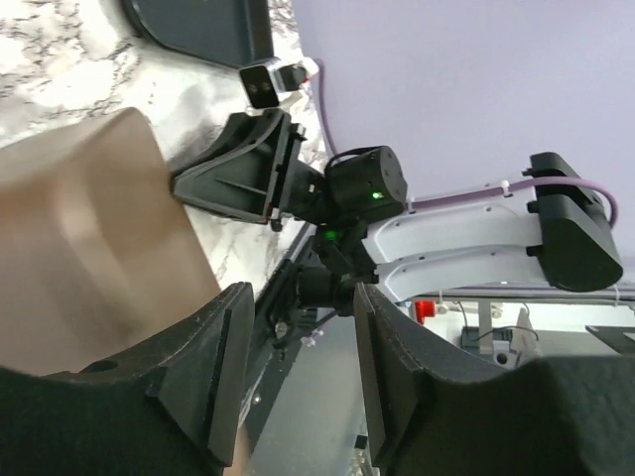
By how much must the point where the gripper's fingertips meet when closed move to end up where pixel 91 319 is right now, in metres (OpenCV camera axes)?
(-0.117, 0.023, 0.058)

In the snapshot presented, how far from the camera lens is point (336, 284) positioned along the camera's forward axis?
554mm

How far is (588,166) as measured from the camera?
653 millimetres

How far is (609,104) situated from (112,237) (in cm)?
70.8

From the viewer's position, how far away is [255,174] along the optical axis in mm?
335

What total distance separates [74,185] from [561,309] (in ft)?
3.34

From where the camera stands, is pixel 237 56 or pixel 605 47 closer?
pixel 237 56

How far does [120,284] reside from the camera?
226 millimetres

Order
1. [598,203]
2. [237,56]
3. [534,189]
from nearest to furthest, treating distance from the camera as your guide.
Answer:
[534,189] → [598,203] → [237,56]

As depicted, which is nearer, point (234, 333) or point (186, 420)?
point (186, 420)

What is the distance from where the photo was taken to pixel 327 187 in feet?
1.34

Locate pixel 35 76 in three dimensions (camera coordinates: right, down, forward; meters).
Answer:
(-0.188, -0.109, 0.253)

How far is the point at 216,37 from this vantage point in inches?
16.96

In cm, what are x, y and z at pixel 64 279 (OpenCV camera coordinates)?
(-12.9, 1.8, 19.4)

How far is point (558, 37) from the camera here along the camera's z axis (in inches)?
22.09

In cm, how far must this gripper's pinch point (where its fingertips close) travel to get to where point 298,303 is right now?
44.3

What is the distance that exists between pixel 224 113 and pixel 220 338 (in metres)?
0.39

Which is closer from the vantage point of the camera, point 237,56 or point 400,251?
point 400,251

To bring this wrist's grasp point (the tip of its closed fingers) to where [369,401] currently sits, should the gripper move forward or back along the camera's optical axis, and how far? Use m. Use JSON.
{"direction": "back", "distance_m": 0.038}

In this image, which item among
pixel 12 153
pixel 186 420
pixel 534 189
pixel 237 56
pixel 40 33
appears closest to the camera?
pixel 186 420

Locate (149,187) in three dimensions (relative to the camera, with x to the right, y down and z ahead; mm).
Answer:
(-116, -37, 263)

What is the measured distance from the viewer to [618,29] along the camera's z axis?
1.761ft

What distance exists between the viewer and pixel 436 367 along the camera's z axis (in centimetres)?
7.0

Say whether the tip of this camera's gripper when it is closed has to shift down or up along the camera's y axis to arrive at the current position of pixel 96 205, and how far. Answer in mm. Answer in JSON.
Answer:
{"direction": "up", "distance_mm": 39}

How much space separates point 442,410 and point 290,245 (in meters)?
0.55

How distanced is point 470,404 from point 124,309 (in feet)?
0.74

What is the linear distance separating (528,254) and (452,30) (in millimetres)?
392
